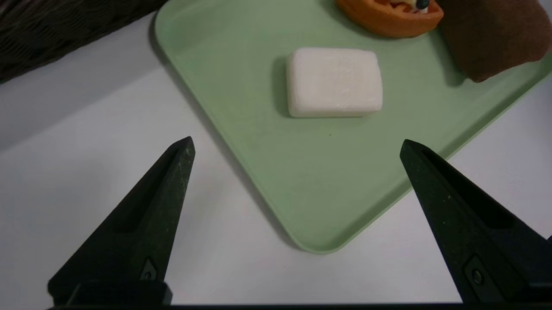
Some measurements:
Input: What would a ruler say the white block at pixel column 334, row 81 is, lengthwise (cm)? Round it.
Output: 9 centimeters
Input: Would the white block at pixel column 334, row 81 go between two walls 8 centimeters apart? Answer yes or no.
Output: yes
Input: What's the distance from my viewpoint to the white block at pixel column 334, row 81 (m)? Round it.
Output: 0.25 meters
